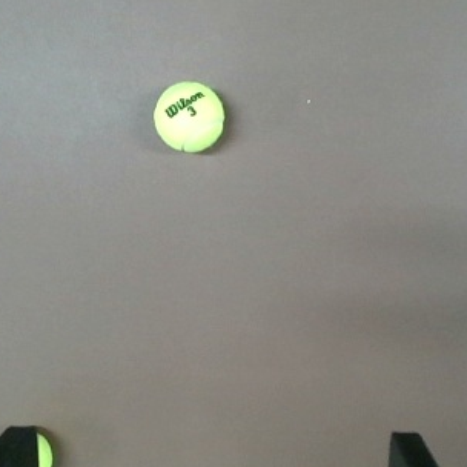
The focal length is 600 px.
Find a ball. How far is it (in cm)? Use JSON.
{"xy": [188, 109], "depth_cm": 57.0}
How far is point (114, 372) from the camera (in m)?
0.676
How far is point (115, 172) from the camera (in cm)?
64.2
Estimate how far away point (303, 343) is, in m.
0.665
